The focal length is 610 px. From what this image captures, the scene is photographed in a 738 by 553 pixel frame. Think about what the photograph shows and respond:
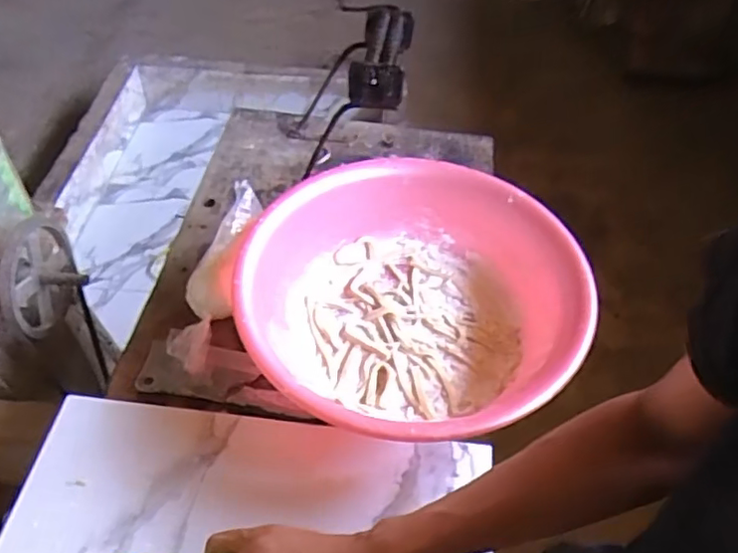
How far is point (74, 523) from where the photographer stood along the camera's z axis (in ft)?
2.058

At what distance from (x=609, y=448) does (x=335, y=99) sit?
87.10 inches

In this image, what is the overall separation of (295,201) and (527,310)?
0.343m

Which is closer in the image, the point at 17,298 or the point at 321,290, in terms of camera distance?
the point at 321,290

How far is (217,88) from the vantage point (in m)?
2.423

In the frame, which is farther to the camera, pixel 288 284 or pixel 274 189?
pixel 274 189

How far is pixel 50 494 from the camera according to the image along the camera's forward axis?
641 mm

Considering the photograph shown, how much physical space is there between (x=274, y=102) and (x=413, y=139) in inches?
60.66

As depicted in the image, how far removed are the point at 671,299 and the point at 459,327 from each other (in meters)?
1.449

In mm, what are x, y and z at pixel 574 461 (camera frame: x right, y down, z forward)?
(148, 134, 440)

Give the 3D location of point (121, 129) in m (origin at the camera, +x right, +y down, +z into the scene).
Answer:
(-0.931, -0.553, 2.295)

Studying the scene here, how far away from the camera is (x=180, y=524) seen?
630mm

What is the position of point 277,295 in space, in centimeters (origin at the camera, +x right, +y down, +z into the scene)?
(-12.0, 2.6, 80.3)

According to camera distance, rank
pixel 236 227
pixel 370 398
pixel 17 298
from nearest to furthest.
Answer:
pixel 370 398, pixel 236 227, pixel 17 298

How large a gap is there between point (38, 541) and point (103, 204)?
1.736 metres

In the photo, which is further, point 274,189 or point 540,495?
point 274,189

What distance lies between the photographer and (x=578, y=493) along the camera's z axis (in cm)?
43.4

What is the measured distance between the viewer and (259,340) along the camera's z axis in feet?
2.165

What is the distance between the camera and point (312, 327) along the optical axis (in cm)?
80.9

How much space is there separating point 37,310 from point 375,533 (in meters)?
0.808

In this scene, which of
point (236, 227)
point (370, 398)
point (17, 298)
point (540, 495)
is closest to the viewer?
point (540, 495)

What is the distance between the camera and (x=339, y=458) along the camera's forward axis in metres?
0.677

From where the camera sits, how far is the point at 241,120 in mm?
1121
